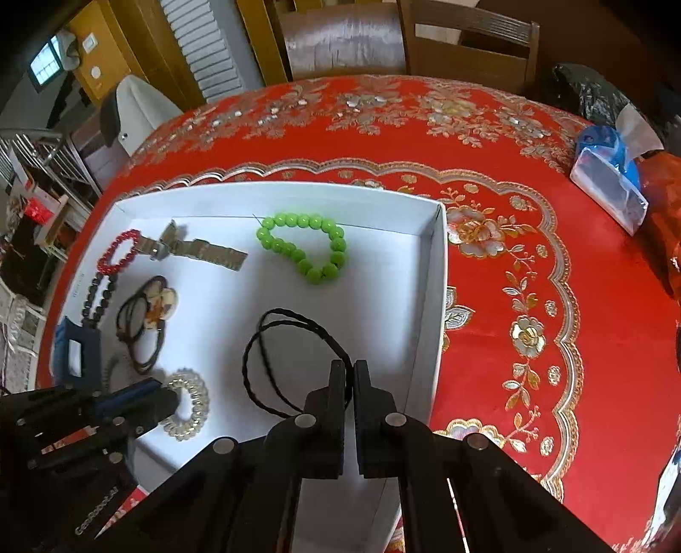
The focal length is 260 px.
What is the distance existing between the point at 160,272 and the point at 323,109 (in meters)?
0.252

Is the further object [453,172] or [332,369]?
[453,172]

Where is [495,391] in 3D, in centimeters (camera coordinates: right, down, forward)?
(8.5, 5.0, 12.3)

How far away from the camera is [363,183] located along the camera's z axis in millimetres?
190

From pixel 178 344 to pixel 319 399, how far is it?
0.121 meters

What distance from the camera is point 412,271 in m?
0.154

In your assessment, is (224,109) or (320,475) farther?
(224,109)

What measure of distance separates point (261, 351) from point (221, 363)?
0.095ft

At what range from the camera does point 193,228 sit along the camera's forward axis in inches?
7.71

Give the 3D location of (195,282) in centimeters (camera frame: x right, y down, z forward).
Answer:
(-10.9, -1.5, 17.2)

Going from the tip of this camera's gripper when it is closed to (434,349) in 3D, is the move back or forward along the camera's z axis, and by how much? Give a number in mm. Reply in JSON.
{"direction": "back", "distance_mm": 21}

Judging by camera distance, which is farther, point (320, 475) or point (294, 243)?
point (294, 243)

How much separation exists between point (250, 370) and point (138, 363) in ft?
0.336

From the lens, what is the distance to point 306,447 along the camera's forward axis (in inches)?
2.77

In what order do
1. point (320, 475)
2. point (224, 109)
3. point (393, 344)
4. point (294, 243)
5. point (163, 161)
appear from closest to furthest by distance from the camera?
1. point (320, 475)
2. point (393, 344)
3. point (294, 243)
4. point (163, 161)
5. point (224, 109)

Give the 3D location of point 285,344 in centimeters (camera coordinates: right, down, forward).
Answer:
(-3.3, 2.5, 14.6)

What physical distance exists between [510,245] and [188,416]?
0.804 ft

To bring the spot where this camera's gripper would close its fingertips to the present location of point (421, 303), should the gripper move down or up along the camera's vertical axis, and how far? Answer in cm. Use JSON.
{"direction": "up", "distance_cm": 3.5}

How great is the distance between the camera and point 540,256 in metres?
0.148

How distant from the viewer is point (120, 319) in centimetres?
16.7

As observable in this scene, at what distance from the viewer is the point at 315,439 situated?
0.073 meters

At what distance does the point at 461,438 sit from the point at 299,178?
0.724ft

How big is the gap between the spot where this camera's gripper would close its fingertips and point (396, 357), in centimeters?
2.9

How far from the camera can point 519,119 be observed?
0.720 feet

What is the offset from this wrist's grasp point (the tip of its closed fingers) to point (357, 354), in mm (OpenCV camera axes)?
(7, -8, 10)

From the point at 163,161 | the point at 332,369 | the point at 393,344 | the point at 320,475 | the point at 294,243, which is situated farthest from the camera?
the point at 163,161

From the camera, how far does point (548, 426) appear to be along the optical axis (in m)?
0.108
